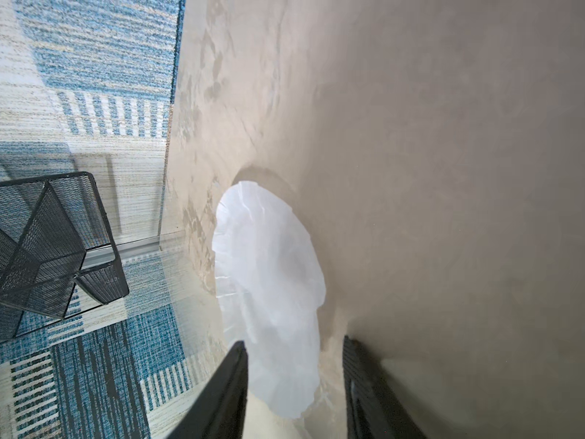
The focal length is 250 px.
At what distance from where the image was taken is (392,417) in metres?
0.06

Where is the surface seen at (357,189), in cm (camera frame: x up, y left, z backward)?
(1.0, -2.2, -8.4)

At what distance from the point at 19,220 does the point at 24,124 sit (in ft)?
0.51

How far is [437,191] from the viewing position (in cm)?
6.4

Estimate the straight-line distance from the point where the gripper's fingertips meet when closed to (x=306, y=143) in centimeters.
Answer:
7.9

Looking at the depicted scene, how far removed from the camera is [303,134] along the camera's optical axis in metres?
0.10

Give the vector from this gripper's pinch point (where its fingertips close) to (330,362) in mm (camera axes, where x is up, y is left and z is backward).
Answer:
(-12, -16, -20)

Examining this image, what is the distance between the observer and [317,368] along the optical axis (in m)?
0.12

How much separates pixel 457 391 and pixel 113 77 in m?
0.35

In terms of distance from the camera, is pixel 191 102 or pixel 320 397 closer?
pixel 320 397

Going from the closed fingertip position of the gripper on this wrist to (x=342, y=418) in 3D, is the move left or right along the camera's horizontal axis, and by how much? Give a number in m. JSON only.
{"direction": "right", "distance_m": 0.021}

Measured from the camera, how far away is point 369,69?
0.07 metres

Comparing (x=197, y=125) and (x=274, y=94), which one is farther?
(x=197, y=125)

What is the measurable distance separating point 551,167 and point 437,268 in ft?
0.10

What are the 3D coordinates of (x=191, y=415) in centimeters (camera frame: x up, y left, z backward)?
(-4.6, 2.5, -6.3)

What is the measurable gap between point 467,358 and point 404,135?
58 mm

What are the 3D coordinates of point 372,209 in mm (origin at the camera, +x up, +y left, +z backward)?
(3, -26, -81)

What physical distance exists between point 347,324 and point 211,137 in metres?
0.15

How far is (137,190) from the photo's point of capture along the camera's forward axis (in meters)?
0.45

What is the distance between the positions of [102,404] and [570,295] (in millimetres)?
815

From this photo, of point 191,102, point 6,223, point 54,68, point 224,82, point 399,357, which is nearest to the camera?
point 399,357

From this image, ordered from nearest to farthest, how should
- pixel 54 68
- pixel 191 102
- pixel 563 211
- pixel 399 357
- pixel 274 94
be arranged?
pixel 563 211 < pixel 399 357 < pixel 274 94 < pixel 191 102 < pixel 54 68

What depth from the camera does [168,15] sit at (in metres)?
0.22

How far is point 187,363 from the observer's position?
0.59 m

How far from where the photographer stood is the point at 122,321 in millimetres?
643

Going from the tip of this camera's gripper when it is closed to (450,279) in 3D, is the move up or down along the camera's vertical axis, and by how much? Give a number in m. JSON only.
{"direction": "up", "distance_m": 0.035}

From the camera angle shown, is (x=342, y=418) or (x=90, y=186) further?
(x=90, y=186)
